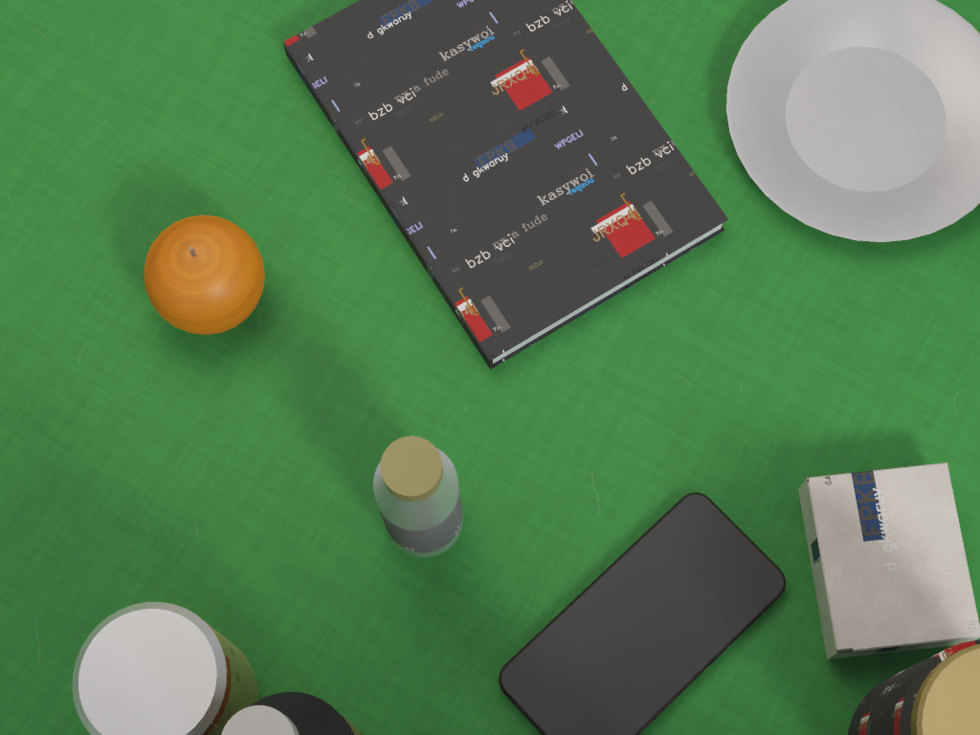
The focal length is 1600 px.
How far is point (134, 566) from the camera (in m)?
0.887
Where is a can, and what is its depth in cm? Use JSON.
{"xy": [160, 675], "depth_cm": 76.0}
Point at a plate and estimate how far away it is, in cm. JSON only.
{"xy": [861, 115], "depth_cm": 96.0}
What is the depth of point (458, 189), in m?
0.934
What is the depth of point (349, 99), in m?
0.952
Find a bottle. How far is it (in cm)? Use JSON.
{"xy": [418, 497], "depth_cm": 77.4}
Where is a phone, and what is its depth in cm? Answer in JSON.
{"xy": [644, 626], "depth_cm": 86.6}
